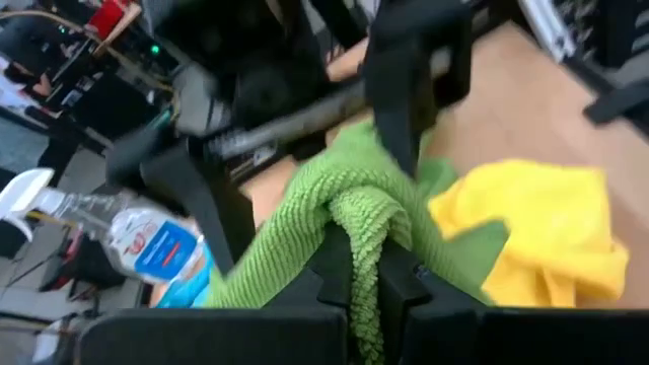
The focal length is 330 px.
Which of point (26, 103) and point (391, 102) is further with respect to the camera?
point (26, 103)

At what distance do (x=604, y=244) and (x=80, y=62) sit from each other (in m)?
4.610

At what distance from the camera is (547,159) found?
0.322m

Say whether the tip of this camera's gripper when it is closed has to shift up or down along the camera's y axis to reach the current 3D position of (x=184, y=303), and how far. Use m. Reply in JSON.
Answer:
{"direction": "down", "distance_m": 0.158}

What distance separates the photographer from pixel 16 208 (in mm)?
410

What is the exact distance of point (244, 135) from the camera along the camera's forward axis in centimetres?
18.4

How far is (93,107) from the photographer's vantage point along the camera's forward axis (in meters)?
3.660

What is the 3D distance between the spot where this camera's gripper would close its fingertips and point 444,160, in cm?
29.3

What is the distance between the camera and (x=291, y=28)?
15.2 cm

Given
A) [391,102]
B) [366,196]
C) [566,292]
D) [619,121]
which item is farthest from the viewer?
[619,121]

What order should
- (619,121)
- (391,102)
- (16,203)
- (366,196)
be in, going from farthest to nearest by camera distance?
(16,203) > (619,121) > (391,102) > (366,196)

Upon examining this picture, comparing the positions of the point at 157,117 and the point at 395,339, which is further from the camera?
the point at 157,117

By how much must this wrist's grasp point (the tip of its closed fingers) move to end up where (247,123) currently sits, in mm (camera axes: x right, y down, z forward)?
(-53, -53, 69)

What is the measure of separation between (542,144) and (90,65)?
452.3 centimetres

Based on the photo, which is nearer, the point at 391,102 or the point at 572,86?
the point at 391,102

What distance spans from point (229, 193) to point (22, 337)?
3370mm

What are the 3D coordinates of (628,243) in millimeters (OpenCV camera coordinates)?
(237, 46, 256)

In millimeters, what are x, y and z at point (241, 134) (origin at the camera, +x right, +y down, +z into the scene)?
(-48, -29, 184)

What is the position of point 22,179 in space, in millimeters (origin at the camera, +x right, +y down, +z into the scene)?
(-391, -7, 418)

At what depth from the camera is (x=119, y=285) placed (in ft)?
8.241

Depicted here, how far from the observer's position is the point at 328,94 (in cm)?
18.1

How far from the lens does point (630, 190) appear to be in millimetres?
272

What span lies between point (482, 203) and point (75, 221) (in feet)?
1.719

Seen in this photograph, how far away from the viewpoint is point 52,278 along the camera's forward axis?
7.637 feet

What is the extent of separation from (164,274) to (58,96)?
416.6cm

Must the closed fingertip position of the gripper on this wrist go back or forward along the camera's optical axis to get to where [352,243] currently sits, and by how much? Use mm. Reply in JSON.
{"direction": "back", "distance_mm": 25}

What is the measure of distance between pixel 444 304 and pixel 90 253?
9.694 ft
